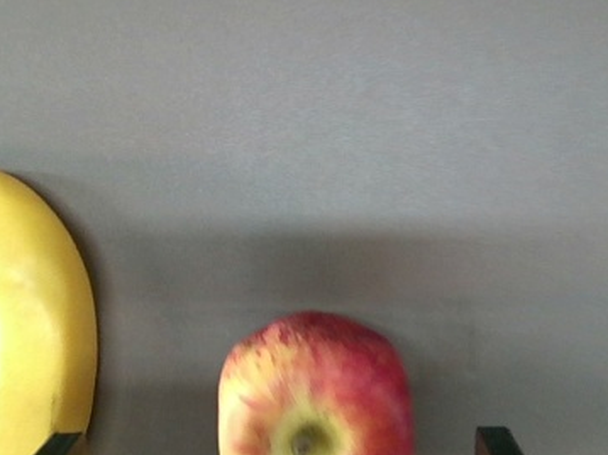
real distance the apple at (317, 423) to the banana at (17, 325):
0.114 m
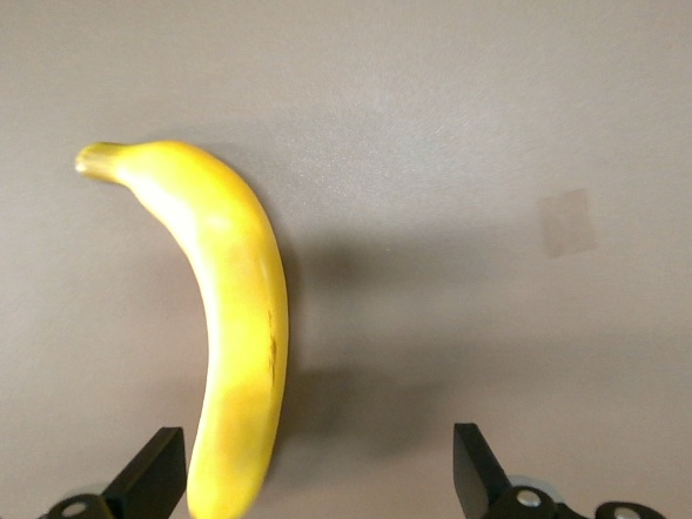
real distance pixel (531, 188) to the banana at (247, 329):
0.142 m
